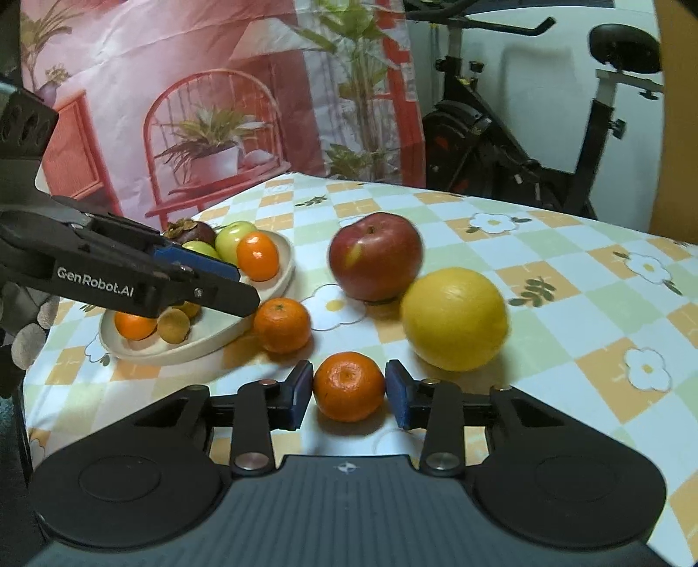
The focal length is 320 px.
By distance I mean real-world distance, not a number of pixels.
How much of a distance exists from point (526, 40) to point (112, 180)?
4.850ft

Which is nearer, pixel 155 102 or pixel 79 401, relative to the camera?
pixel 79 401

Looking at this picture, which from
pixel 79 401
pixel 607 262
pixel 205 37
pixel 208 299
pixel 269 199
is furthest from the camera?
pixel 205 37

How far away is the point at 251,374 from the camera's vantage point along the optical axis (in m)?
0.202

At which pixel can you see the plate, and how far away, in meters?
[221, 336], 0.211 meters

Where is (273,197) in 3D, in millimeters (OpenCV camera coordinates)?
(-120, -148, 516)

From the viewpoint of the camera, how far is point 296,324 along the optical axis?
0.200 metres

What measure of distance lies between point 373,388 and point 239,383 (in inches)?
4.05

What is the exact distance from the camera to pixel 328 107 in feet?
2.995

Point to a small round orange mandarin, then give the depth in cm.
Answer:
(349, 386), 13.2 cm

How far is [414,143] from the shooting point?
42.51 inches

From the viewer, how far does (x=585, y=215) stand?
0.746 m

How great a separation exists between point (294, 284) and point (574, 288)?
0.239m

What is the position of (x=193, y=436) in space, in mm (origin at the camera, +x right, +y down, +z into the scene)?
(-36, 35, 64)

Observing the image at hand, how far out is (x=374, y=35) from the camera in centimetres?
83.3

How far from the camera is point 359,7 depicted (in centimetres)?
76.5

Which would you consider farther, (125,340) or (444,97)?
(444,97)

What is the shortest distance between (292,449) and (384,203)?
33.4 centimetres

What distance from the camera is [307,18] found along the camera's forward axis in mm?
731
